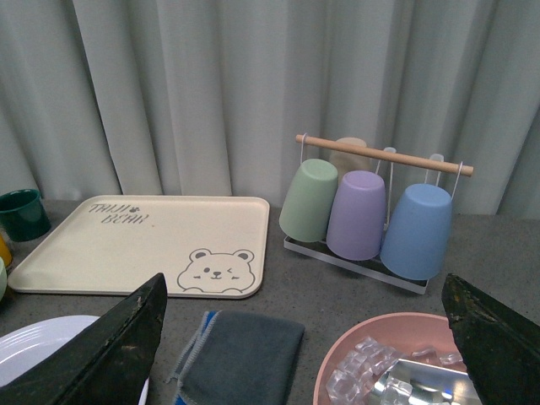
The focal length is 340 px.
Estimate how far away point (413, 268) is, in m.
0.423
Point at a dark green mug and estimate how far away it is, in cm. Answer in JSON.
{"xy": [23, 215], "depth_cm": 57.9}
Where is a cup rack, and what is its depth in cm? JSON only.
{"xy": [372, 267], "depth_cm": 49.8}
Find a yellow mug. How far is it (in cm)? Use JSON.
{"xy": [2, 245], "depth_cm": 54.1}
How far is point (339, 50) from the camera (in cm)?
56.3
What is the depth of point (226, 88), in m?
0.597
